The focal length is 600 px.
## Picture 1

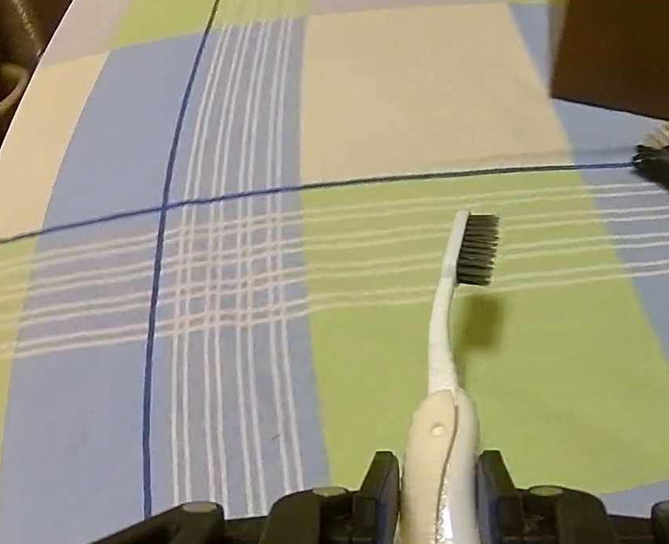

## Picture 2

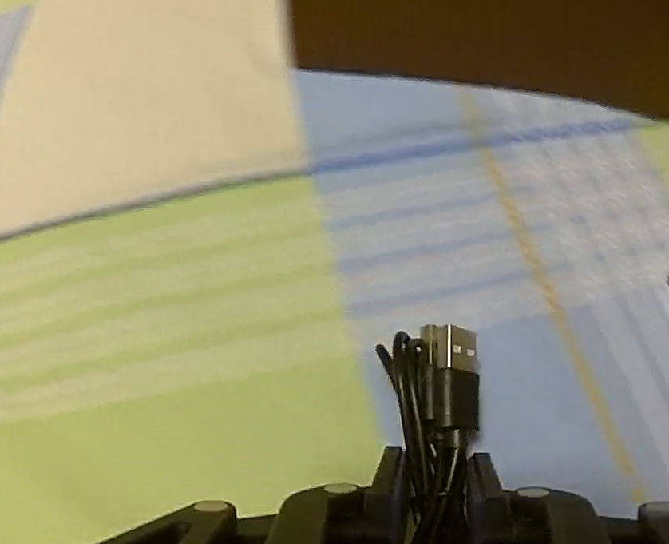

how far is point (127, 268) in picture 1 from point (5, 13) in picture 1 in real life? The Euclidean distance from point (5, 13) in picture 1 to point (127, 268) in picture 1 measures 150.3 cm.
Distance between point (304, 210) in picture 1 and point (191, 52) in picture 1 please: From point (304, 210) in picture 1 to point (191, 52) in picture 1 it is 17.9 cm.
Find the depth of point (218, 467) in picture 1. The depth at point (218, 467) in picture 1 is 22.3 cm.
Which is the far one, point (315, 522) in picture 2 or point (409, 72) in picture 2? Of the pair point (315, 522) in picture 2 and point (409, 72) in picture 2, the one farther out is point (409, 72) in picture 2.
